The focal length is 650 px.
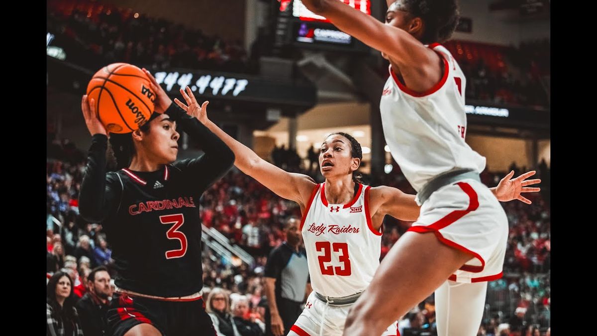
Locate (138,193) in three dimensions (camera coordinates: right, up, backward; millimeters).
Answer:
(-930, -147, -3764)

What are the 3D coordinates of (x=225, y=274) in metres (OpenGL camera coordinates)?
(-1.50, -2.18, -13.30)

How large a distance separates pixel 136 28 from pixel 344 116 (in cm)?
1009

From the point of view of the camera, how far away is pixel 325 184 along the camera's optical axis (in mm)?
4773

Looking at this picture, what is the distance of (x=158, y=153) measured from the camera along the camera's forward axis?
3932 millimetres

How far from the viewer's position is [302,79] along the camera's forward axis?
22984mm

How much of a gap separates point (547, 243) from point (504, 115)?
5.42 m

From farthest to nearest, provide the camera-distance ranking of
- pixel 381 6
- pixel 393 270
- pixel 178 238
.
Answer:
pixel 381 6 > pixel 178 238 > pixel 393 270

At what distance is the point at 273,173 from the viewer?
4.69 meters

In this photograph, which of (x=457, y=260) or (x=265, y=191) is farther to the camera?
(x=265, y=191)

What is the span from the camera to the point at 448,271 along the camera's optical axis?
296 cm

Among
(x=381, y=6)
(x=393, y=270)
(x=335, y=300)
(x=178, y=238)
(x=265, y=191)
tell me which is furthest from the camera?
(x=381, y=6)

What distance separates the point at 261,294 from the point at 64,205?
4547mm

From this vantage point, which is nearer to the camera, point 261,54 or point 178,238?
point 178,238

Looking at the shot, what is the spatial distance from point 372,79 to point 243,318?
53.0 feet

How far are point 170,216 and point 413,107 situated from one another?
154cm

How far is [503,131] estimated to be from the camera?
2734 cm

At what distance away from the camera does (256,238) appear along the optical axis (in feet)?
53.1

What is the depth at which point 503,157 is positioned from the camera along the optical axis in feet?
93.8

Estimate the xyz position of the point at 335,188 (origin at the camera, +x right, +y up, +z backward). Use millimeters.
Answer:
(271, -153, -4750)

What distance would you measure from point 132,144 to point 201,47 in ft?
60.5

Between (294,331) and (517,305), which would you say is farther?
(517,305)

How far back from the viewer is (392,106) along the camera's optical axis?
318cm
